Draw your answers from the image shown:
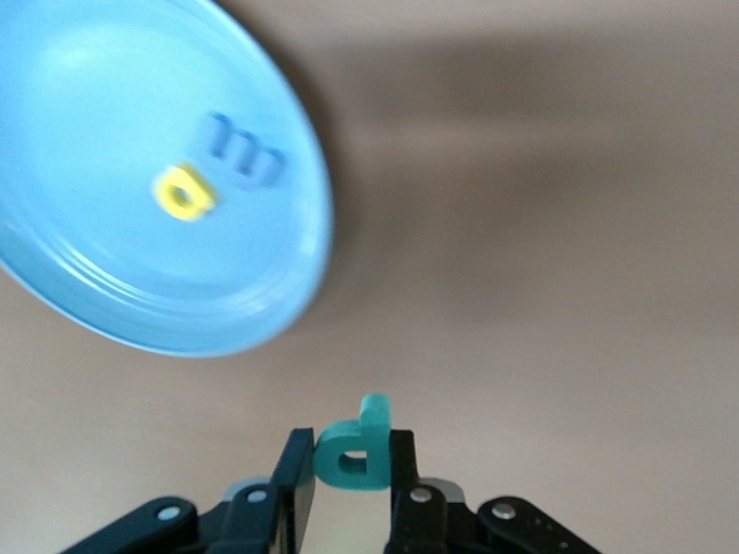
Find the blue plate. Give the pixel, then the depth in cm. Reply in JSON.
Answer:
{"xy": [90, 69], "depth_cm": 21.9}

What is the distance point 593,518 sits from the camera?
336mm

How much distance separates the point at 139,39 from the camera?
207 mm

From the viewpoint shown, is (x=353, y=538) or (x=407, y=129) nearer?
(x=407, y=129)

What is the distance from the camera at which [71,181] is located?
0.828 ft

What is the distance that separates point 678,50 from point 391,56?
111 mm

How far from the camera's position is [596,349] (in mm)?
260

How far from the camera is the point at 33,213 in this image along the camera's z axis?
263mm

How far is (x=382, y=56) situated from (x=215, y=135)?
0.275ft

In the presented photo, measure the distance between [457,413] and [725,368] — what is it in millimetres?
149

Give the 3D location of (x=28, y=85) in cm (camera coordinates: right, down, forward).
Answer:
(-15.9, -8.9, 22.7)

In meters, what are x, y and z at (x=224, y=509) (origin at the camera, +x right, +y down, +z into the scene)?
(-0.036, 0.058, 0.121)

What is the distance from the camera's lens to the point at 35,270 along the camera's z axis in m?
0.272

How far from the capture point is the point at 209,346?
0.897 feet

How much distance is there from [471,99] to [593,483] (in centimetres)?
26.3

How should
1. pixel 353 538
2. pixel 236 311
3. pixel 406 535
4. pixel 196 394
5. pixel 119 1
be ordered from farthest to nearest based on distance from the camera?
1. pixel 353 538
2. pixel 196 394
3. pixel 236 311
4. pixel 119 1
5. pixel 406 535

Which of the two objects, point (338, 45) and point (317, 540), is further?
point (317, 540)

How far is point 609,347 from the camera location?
258 millimetres
